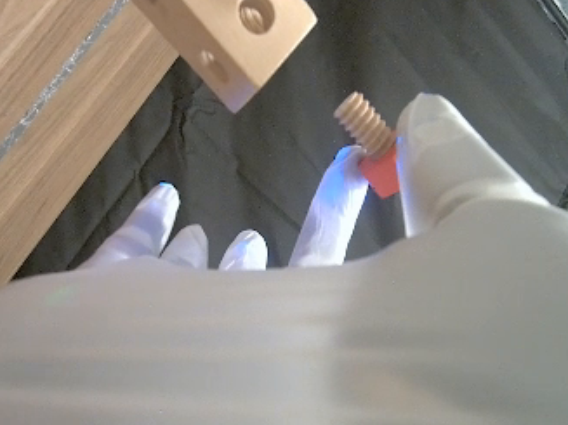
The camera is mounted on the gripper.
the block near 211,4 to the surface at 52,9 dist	9.1 inches
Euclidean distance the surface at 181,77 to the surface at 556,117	32.0 inches
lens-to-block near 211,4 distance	4.3 inches
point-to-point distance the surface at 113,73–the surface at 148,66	3.9 inches
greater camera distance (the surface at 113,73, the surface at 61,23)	the surface at 113,73
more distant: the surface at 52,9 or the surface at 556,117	the surface at 556,117
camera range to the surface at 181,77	25.0 inches
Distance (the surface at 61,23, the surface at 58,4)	0.7 inches
